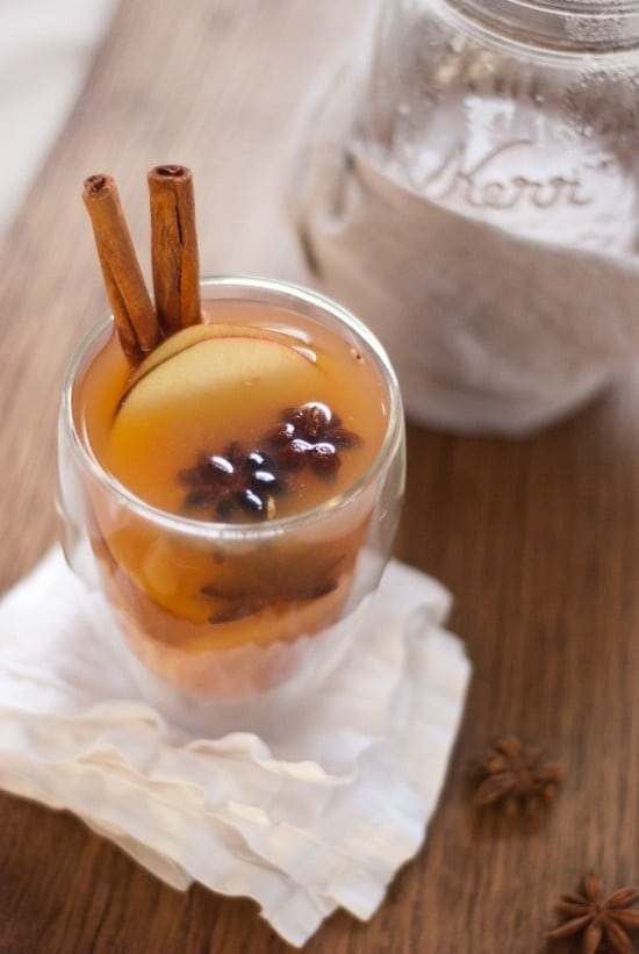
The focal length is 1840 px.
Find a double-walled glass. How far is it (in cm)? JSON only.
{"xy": [232, 567], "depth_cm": 42.9}
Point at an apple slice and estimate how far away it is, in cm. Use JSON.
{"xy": [202, 408], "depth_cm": 43.9}
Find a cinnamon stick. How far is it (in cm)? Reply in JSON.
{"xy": [120, 269], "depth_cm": 44.0}
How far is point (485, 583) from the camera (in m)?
0.536
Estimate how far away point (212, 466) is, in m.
0.433
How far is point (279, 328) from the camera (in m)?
0.467
